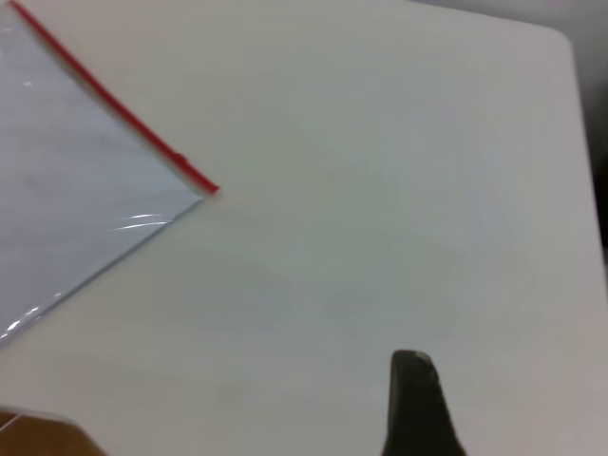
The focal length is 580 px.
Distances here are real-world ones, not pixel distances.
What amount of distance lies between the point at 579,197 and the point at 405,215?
0.19m

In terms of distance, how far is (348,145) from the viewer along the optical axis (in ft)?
1.99

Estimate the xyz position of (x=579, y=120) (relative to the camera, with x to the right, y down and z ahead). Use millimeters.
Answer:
(316, -128, 659)

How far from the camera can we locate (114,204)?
0.54m

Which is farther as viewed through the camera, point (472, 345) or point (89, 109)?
point (89, 109)

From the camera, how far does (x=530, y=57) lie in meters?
0.71

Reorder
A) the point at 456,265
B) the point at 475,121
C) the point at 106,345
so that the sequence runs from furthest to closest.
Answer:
the point at 475,121 → the point at 456,265 → the point at 106,345

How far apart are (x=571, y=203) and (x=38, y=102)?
0.55 m

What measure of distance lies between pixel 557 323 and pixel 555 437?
103mm

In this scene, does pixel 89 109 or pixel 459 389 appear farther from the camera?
pixel 89 109

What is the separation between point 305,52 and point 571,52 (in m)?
0.33

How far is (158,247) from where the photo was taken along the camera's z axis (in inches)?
20.64

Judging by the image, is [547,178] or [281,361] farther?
[547,178]

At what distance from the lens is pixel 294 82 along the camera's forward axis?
648 millimetres

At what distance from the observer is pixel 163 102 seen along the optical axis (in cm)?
61.4

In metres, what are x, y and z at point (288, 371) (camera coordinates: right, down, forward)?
(-0.009, 0.115, 0.476)

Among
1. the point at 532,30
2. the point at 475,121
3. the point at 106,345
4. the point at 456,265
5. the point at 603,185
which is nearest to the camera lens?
the point at 106,345

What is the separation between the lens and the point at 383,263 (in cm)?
53.8

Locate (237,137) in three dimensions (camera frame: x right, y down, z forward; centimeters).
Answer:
(-6.4, -9.9, 59.9)

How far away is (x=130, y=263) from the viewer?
20.21 inches

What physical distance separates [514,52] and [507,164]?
178 millimetres

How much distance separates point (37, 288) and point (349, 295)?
0.27 meters

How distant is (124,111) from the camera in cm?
60.0
